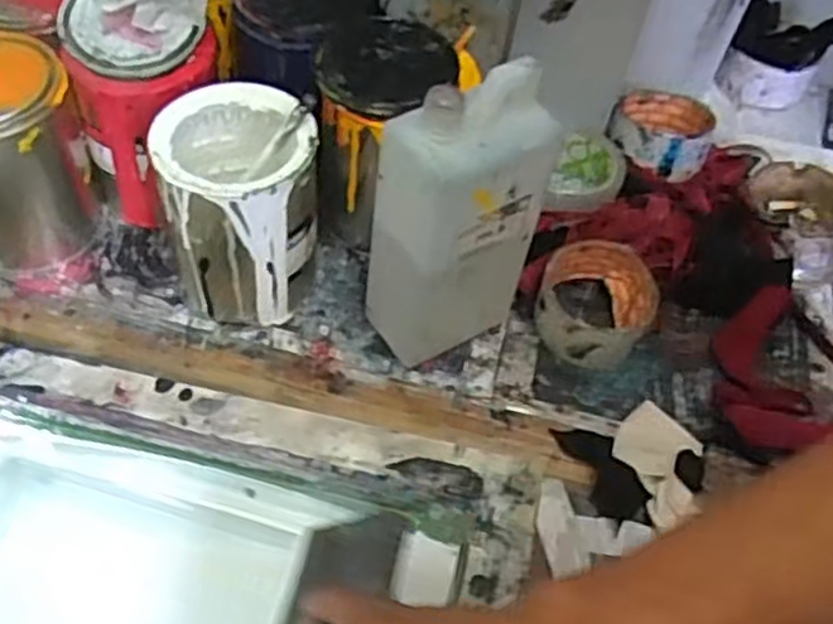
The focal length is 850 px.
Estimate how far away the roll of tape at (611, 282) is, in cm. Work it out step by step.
Endpoints: (598, 240), (598, 370)
Physical span ~ 9.8 cm
Span in the image = 370 - 240 = 130 px
Depth = focal length * physical span / span in the image = 850 * 9.8 / 130 = 64.1 cm
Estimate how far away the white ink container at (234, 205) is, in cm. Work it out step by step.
Endpoints: (232, 82), (232, 326)
Physical span ~ 18.0 cm
Span in the image = 326 - 82 = 244 px
Depth = focal length * physical span / span in the image = 850 * 18.0 / 244 = 62.7 cm
